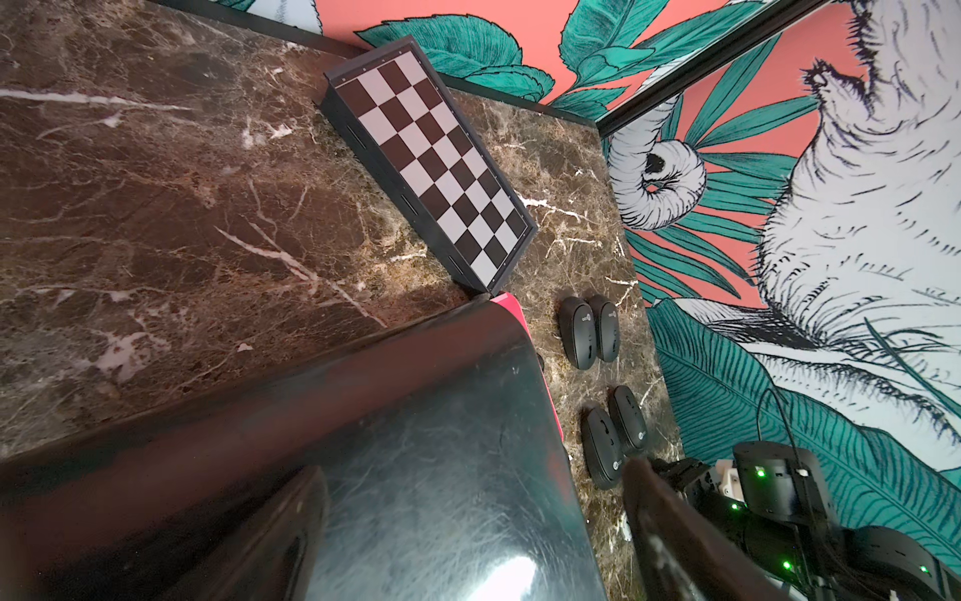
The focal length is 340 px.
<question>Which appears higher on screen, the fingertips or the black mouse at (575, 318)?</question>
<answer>the black mouse at (575, 318)</answer>
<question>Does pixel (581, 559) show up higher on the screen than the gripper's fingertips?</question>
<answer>no</answer>
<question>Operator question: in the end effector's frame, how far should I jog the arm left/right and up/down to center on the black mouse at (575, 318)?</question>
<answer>14.0 cm right and 14.6 cm down</answer>
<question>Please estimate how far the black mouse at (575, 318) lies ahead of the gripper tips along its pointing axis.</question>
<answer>roughly 32.7 cm</answer>
